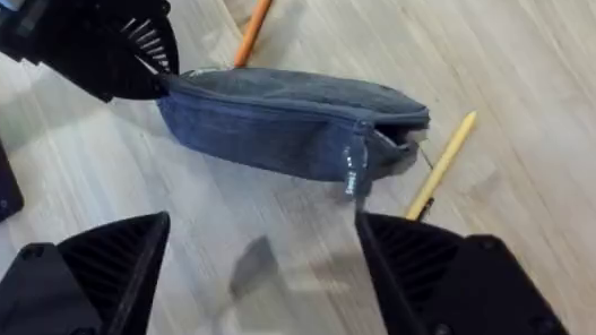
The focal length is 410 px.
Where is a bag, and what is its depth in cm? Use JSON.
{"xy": [311, 126], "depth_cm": 30.9}
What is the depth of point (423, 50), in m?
0.379
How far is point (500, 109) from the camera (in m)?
0.360
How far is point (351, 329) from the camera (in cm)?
36.5
